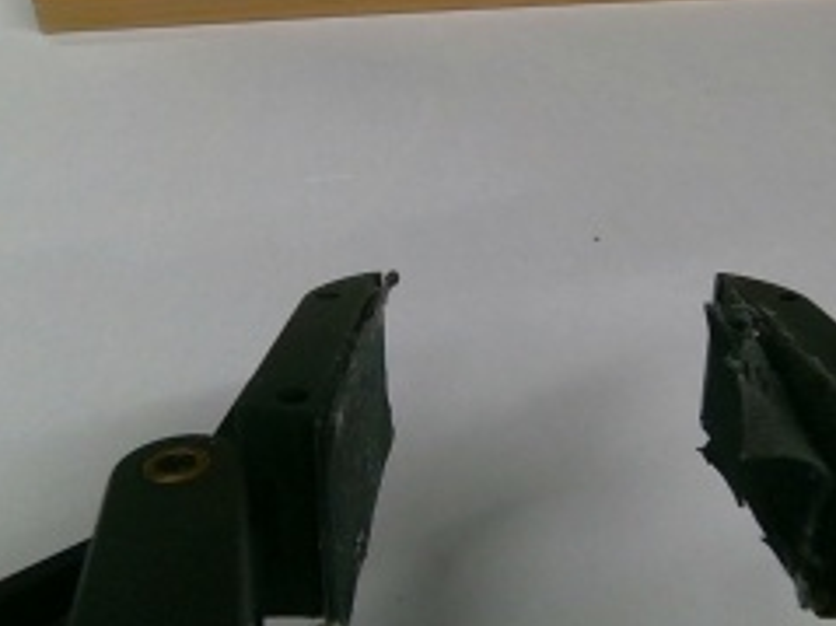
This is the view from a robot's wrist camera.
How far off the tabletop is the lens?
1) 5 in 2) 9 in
1)
